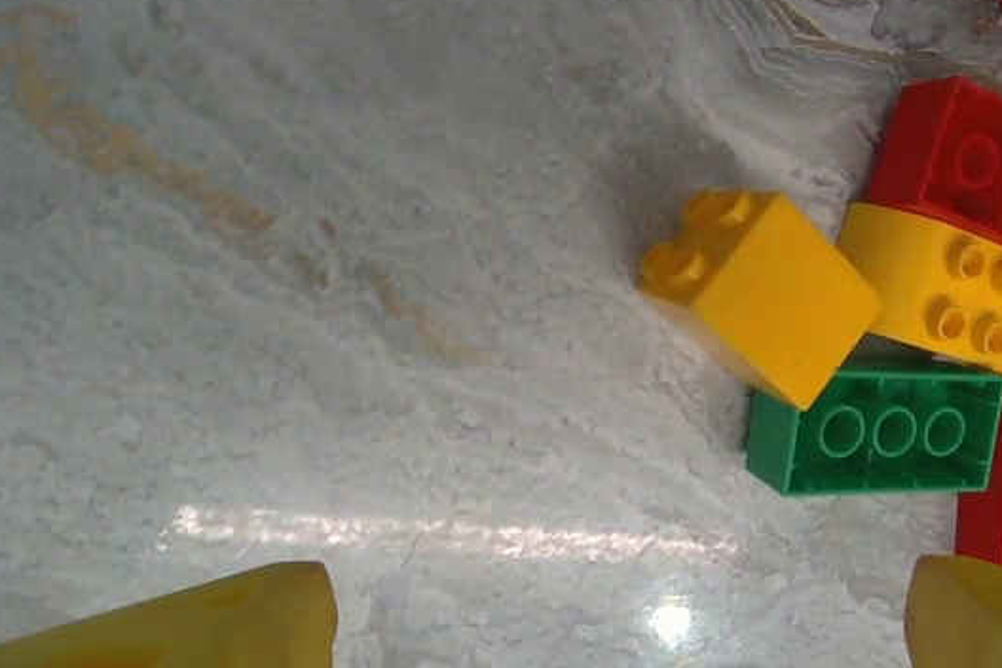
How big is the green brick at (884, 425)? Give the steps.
Physical size ≈ 6.8 cm
Edges: (749, 430), (997, 422)
Size in pixels = √((997 - 749)² + (430 - 422)²) = 248 px
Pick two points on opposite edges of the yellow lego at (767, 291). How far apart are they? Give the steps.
Physical size ≈ 4.7 cm
Edges: (683, 222), (844, 355)
Size in pixels = √((844 - 683)² + (355 - 222)²) = 209 px
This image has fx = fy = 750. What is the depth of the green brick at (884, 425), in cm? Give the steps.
Depth = focal length · physical size / size in pixels = 750 · 6.8 / 248 = 20.6 cm
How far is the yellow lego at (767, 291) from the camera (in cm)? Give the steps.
Depth = focal length · physical size / size in pixels = 750 · 4.7 / 209 = 16.9 cm
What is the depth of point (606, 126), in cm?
17.3
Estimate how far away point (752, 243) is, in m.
0.15
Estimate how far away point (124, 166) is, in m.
0.14
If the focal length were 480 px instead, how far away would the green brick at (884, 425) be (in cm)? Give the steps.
Depth = focal length · physical size / size in pixels = 480 · 6.8 / 248 = 13.2 cm
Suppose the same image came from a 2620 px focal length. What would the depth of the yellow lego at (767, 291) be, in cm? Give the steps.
Depth = focal length · physical size / size in pixels = 2620 · 4.7 / 209 = 58.9 cm
